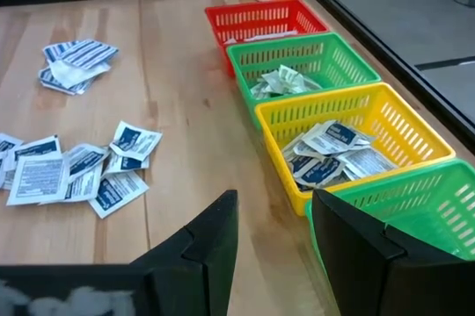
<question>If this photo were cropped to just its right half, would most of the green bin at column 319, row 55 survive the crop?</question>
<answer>Yes</answer>
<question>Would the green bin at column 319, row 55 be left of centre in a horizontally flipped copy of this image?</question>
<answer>Yes</answer>
